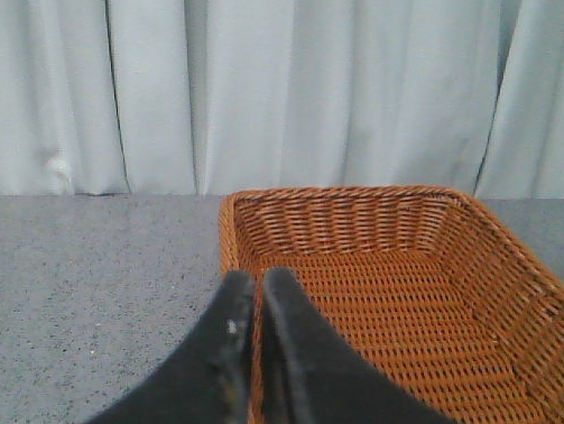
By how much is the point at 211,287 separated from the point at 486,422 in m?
0.241

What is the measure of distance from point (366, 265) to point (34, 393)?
293 mm

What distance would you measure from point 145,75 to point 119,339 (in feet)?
0.944

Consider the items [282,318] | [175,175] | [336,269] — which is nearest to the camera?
[282,318]

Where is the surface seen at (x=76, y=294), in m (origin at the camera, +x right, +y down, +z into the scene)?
(-0.178, 0.071, 0.478)

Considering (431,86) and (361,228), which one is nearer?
(361,228)

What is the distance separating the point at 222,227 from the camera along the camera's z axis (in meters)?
0.462

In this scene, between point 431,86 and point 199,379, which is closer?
point 199,379

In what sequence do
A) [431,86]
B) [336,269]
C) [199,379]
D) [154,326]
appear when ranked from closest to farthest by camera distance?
[199,379] < [154,326] < [336,269] < [431,86]

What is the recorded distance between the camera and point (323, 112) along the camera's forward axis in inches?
24.94

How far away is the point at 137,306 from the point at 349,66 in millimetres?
346

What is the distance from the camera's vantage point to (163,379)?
70 mm

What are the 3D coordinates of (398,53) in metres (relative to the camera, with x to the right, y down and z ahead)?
(0.129, -0.176, 0.613)

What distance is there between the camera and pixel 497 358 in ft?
1.359

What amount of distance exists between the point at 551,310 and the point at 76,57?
48.7 centimetres

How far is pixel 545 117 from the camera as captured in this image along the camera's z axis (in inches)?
26.38

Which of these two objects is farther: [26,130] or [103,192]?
[103,192]

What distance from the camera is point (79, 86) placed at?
1.892 feet

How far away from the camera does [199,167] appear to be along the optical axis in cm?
65.4

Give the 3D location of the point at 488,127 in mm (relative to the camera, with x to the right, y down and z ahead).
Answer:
(239, -99, 652)

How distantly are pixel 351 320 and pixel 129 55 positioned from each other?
1.157 feet

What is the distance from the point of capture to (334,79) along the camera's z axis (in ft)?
2.026

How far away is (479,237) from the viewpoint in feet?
1.615
